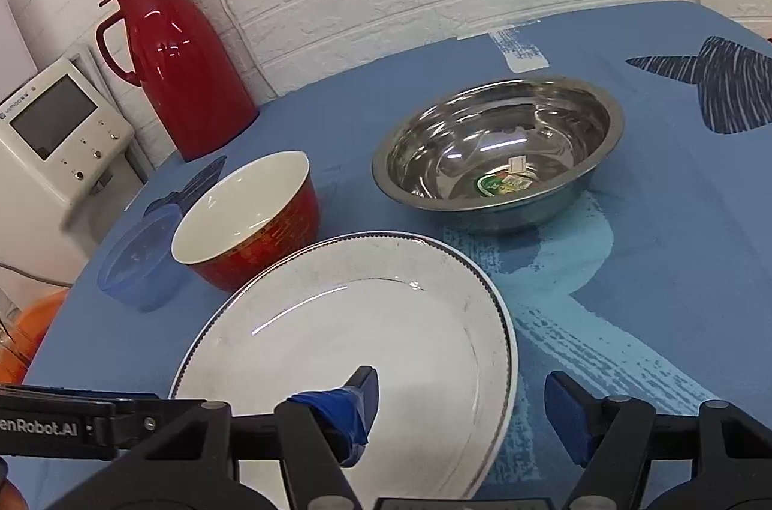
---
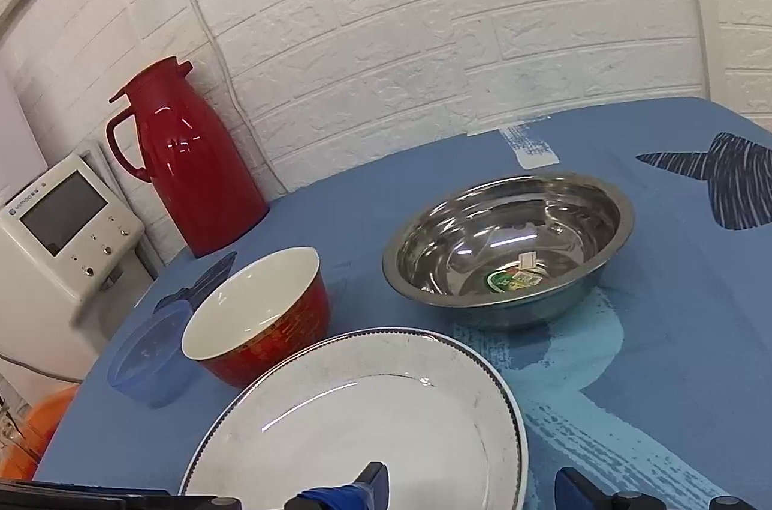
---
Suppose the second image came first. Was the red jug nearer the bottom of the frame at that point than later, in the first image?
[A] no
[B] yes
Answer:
[B]
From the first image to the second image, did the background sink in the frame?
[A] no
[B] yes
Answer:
[B]
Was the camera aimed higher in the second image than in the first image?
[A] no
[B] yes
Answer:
[B]
